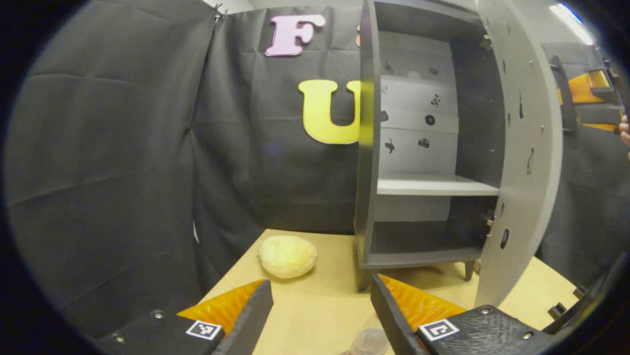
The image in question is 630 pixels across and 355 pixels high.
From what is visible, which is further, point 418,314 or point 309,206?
point 309,206

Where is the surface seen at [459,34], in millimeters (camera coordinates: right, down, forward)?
(523, -597, 480)

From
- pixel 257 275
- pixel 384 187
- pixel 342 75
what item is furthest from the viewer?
pixel 342 75

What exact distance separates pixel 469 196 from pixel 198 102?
1249 mm

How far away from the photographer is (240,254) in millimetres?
1015

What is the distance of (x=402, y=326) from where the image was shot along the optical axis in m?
0.073

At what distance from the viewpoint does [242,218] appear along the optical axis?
990 mm

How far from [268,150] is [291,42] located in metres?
0.630

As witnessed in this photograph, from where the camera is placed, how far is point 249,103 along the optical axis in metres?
0.906

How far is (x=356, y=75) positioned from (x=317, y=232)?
832mm

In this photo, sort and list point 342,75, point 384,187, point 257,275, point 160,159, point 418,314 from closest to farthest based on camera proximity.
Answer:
point 418,314
point 384,187
point 257,275
point 160,159
point 342,75

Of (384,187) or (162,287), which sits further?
(162,287)

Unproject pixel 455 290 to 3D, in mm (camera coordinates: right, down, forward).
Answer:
(435, 404, 476)

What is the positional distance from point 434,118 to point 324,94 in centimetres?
47.1

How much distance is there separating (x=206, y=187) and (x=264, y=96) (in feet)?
1.826

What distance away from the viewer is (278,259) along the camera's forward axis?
1.978ft

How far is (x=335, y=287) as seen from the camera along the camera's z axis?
56.8cm

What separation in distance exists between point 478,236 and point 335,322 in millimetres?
504

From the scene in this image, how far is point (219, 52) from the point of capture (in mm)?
863

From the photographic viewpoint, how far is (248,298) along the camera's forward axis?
0.113 metres

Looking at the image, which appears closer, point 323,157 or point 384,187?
point 384,187

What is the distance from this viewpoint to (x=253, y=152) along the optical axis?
0.931 metres

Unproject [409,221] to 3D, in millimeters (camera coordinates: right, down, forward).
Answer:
(370, 195, 773)
